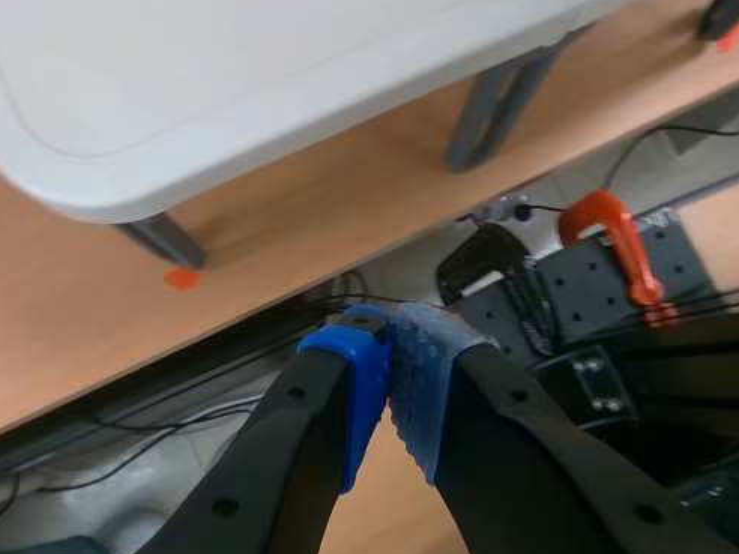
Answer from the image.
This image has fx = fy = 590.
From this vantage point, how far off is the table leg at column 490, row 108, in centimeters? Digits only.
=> 38.3
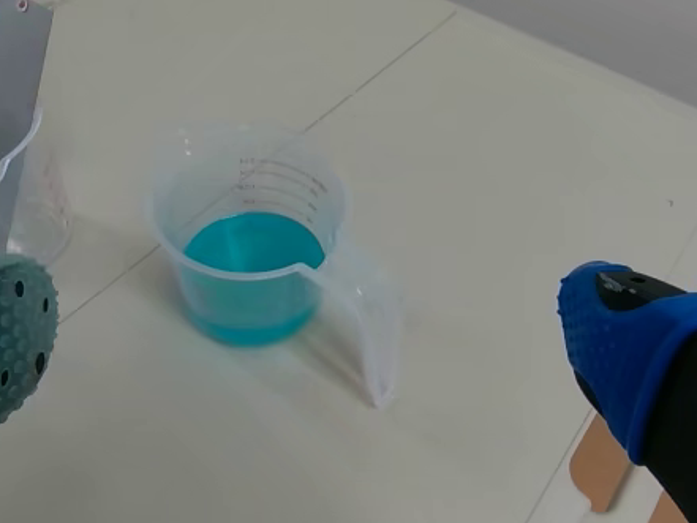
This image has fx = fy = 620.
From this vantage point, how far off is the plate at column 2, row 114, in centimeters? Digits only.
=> 32.6
